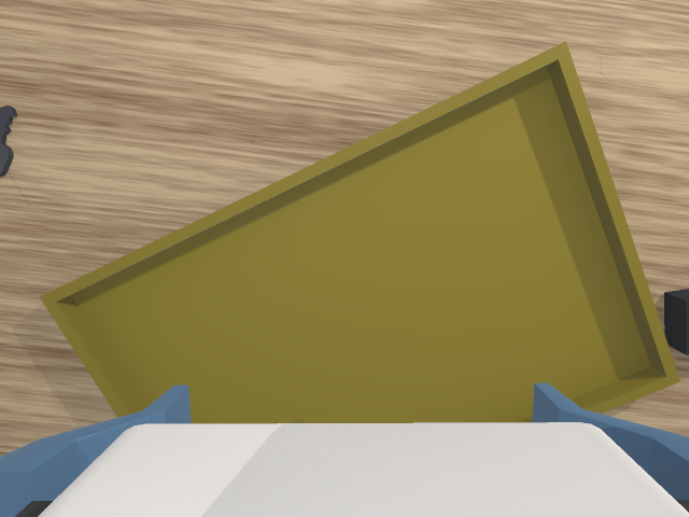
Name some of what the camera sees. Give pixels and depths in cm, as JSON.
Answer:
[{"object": "tray", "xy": [394, 279], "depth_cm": 22.8}]

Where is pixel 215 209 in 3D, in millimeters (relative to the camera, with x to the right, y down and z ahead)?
(-70, -27, 226)

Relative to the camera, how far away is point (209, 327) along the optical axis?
0.776 feet

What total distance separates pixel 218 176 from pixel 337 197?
0.213 ft

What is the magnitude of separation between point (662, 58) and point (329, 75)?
0.17 meters

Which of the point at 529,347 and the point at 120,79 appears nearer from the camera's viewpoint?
the point at 120,79

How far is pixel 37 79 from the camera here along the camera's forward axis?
0.21 m

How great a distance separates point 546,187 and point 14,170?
283 millimetres

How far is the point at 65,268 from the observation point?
23.4cm

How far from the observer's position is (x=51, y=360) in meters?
0.25

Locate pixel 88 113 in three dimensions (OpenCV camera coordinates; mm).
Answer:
(-132, -75, 217)

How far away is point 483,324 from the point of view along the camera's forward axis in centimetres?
23.3

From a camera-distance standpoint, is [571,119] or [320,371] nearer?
[571,119]

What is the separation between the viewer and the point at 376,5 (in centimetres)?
20.4

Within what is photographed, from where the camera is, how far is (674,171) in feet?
0.71

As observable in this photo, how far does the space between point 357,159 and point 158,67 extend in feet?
0.36

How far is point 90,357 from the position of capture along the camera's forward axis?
228 mm
